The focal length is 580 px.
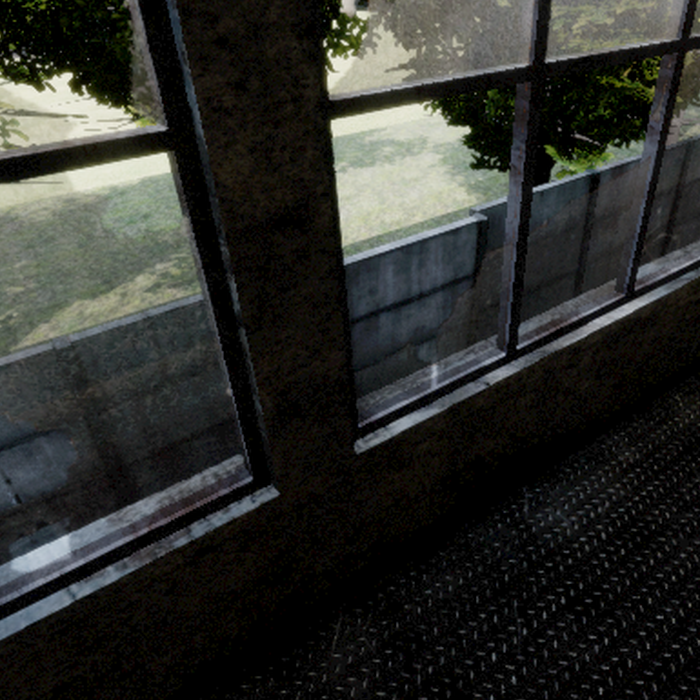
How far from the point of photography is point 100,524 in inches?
87.5

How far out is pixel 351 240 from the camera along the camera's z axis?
56.9 feet

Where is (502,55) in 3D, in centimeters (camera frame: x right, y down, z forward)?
(291, -555, 1070)

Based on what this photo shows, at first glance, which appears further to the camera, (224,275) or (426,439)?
(426,439)

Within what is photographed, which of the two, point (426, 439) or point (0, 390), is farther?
point (0, 390)

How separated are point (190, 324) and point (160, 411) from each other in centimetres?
121

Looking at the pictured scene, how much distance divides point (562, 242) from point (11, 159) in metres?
10.2

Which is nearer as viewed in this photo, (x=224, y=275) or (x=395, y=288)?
(x=224, y=275)

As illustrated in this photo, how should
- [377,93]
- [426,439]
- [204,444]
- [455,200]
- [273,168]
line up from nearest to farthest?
[273,168]
[377,93]
[426,439]
[204,444]
[455,200]

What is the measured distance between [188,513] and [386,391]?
102 centimetres

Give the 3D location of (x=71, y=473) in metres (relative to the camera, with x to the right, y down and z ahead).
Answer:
(-3.25, 1.45, 7.19)

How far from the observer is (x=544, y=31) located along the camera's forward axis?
2.01 metres

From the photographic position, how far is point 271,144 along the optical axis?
5.29 feet

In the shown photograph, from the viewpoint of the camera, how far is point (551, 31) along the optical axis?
9740 mm

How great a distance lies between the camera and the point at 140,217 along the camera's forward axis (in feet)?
65.9

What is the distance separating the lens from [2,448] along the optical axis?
661cm

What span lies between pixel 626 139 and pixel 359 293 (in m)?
6.66

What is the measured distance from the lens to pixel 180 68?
1.48 metres

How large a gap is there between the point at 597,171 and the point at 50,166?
10252 mm

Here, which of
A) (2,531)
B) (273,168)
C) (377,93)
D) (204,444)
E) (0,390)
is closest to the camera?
(273,168)

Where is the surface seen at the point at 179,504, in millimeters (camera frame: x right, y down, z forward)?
(-610, 560, 2179)

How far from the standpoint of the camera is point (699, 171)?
11.7 metres

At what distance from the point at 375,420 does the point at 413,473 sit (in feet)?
1.26
